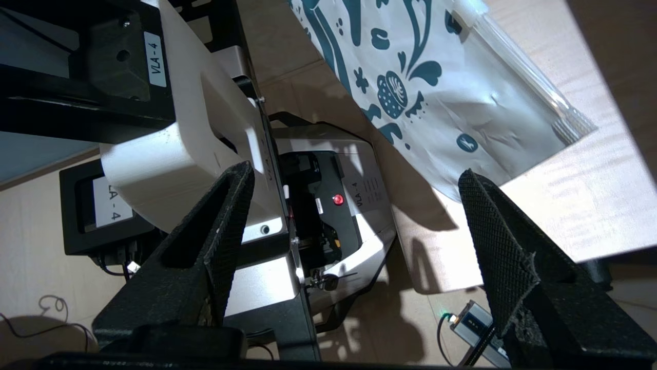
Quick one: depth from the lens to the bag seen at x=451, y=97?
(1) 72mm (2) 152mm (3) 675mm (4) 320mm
2
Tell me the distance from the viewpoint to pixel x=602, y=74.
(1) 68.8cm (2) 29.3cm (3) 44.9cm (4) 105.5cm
2
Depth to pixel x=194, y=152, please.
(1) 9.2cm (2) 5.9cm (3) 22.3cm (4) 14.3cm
3
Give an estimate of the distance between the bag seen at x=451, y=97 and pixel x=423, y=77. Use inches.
0.7in
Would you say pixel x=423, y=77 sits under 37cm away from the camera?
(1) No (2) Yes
2
